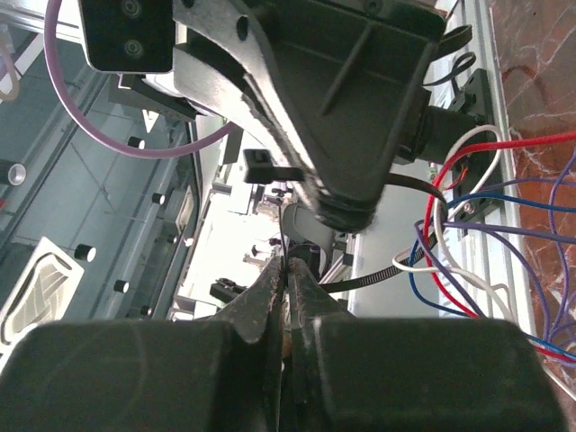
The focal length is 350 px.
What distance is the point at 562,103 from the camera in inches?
11.62

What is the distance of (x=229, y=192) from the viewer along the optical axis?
3855mm

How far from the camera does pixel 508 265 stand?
313mm

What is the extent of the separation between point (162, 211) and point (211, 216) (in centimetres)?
183.2

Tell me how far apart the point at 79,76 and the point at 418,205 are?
4.134m

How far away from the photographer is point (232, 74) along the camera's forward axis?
0.439ft

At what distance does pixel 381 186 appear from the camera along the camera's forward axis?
81mm

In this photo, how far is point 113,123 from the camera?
428.2 cm

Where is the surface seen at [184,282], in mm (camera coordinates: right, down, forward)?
(-1076, 643, 3570)

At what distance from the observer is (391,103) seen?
0.109 meters

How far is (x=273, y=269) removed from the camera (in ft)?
0.398

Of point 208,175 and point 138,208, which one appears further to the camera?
point 208,175

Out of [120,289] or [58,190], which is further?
[120,289]

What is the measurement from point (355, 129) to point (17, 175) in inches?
140.03

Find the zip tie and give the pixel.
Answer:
[261,166]

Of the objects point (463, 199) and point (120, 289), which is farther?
point (120, 289)

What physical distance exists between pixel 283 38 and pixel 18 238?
4.012m

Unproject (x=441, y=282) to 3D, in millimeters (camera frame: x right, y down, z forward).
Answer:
(176, 74, 410)
